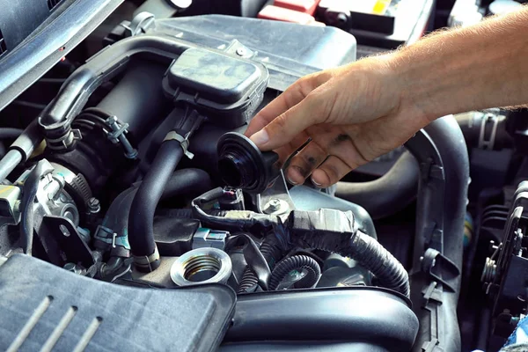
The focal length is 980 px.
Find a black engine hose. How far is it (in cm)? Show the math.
Pixel: (157, 190)
Opposite edges: (135, 266), (187, 109)
Apparent size = √((187 - 135)² + (266 - 109)²) = 165 px
Physical size ≈ 18.4 cm
Distance from the camera = focal length · physical size / apparent size = 980 · 18.4 / 165 = 109.3 cm
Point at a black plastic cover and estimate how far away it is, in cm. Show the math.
Pixel: (268, 42)
Opposite edges: (156, 23), (355, 58)
Apparent size = √((355 - 156)² + (58 - 23)²) = 202 px
Physical size ≈ 28.2 cm
Distance from the camera = focal length · physical size / apparent size = 980 · 28.2 / 202 = 136.8 cm
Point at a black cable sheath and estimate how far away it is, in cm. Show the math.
Pixel: (29, 203)
Opposite edges: (24, 252), (39, 161)
Apparent size = √((39 - 24)² + (252 - 161)²) = 92 px
Physical size ≈ 9.7 cm
Distance from the camera = focal length · physical size / apparent size = 980 · 9.7 / 92 = 103.3 cm
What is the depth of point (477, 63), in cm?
113.4
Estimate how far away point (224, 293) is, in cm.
96.3
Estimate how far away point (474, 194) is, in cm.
160.5
